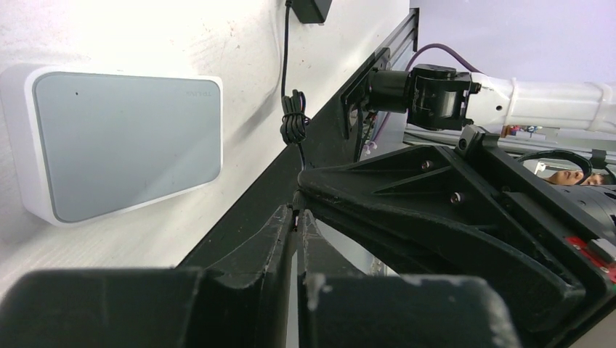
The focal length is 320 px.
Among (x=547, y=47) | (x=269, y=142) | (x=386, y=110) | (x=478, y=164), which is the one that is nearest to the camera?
(x=478, y=164)

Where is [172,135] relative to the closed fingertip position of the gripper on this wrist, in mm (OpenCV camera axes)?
(-69, -40, 24)

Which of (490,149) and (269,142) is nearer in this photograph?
(490,149)

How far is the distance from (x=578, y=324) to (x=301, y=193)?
0.403 ft

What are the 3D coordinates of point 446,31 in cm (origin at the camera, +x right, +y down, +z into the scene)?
(30.0, -31.4, 66.7)

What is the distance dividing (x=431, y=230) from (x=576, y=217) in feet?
0.17

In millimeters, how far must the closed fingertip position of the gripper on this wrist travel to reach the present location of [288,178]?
192

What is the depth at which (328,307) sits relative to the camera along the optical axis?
31 mm

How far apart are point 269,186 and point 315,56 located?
15.0cm

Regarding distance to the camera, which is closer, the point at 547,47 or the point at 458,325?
the point at 458,325

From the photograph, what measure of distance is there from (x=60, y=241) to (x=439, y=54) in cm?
74.7

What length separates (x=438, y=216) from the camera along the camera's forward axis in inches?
5.32

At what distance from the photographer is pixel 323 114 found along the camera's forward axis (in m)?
0.38

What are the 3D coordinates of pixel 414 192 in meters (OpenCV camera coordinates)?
(0.055, 0.007, 0.161)

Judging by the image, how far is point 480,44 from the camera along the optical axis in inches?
25.59

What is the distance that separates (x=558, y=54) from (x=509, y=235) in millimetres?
670

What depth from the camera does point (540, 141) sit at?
2.155ft

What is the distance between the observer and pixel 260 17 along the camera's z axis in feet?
0.82

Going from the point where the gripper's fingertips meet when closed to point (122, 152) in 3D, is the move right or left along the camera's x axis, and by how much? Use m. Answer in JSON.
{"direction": "left", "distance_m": 0.083}

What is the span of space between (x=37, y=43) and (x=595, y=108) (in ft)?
1.62

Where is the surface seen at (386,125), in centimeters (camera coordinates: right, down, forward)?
(16.6, -10.8, 64.8)

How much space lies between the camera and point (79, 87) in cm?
12.9

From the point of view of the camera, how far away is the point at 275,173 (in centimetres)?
31.6

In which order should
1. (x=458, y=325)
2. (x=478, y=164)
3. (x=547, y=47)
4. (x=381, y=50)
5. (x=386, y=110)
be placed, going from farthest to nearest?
(x=547, y=47) > (x=381, y=50) > (x=386, y=110) > (x=478, y=164) > (x=458, y=325)

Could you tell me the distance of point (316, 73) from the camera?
34.8 cm

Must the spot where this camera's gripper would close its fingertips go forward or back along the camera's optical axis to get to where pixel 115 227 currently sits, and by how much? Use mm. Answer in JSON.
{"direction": "forward", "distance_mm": 29}
